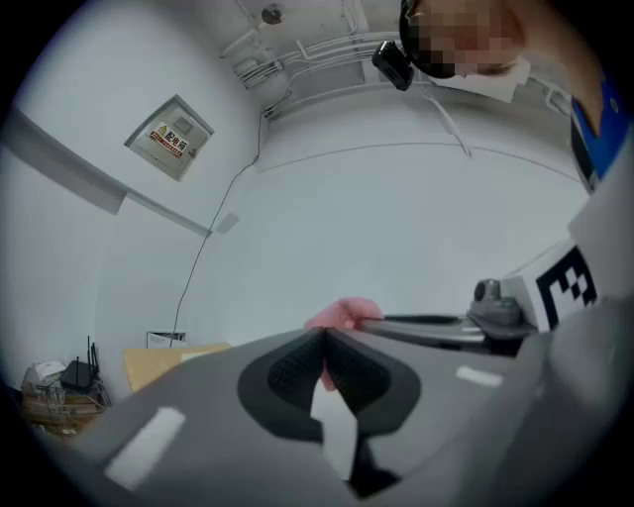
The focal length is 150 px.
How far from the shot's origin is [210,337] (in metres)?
0.861

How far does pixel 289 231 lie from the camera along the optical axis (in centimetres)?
87.5

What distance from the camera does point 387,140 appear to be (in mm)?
848

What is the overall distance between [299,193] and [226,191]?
0.660 metres

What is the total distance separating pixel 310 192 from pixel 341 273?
1.838 ft

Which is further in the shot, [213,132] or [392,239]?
[213,132]

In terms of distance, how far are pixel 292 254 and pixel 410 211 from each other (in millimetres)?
656

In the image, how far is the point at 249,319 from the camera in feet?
2.585

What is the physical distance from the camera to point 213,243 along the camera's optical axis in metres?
1.030

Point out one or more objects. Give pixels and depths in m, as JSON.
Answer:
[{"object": "cloth", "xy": [342, 312], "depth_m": 0.129}]

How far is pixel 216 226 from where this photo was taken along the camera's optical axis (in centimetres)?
101.4

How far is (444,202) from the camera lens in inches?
23.92

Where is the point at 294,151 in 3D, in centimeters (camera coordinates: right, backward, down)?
(-21.2, -113.2, -88.5)

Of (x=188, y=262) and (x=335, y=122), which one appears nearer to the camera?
(x=188, y=262)

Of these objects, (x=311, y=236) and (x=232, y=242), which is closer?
(x=311, y=236)

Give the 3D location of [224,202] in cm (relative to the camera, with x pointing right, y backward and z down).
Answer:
(-76.5, -105.3, -41.1)

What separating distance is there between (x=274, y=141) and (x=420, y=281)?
5.747ft

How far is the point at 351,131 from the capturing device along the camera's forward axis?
991 millimetres
